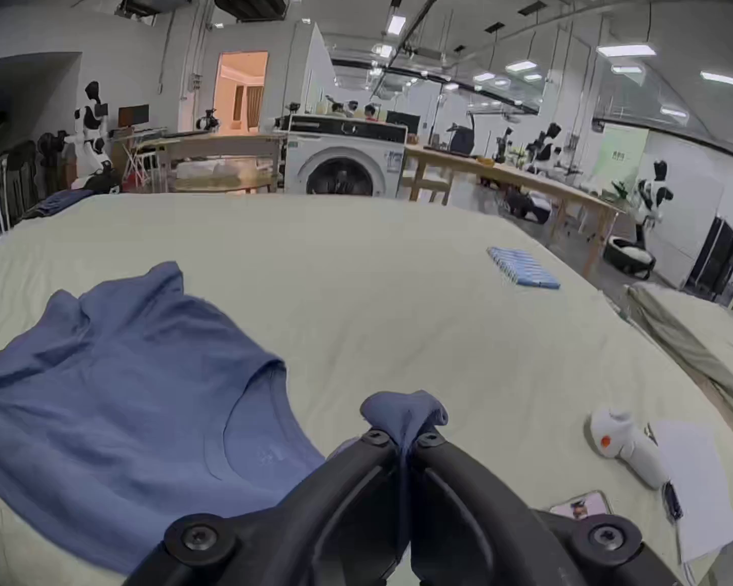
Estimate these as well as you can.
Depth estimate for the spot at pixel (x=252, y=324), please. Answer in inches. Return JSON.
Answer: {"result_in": 13.1}
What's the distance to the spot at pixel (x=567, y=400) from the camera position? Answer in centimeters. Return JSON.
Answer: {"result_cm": 27.8}
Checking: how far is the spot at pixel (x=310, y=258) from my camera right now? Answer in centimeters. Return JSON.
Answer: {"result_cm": 48.2}
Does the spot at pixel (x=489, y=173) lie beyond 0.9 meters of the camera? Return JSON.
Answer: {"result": true}
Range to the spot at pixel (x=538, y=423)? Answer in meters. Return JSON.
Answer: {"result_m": 0.252}
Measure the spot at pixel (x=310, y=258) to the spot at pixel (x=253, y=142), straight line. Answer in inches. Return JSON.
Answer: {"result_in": 51.5}
